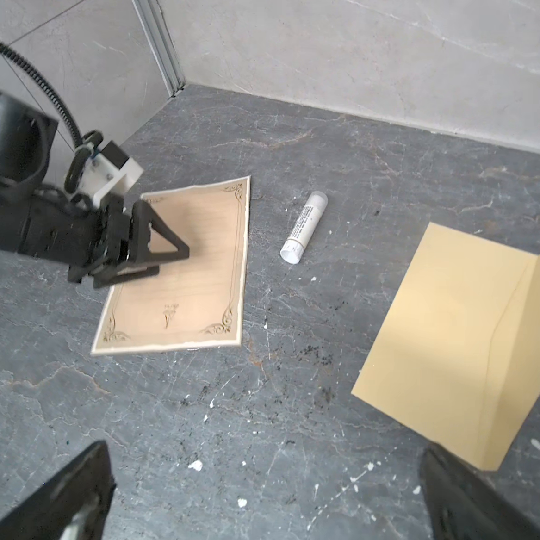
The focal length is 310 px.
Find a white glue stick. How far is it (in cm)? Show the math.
Pixel: (297, 241)
Endpoints: (287, 261), (321, 192)
Apparent span = sqrt((321 - 287)^2 + (261 - 192)^2) = 77 px
Real span: about 10.0 cm
Distance from the camera = focal length * real span / apparent span = 310 * 10.0 / 77 = 40.3 cm
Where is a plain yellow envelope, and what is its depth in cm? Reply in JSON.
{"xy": [473, 336], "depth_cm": 29.9}
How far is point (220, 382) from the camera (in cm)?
32.4
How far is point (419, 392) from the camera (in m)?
0.28
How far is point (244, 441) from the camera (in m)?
0.29
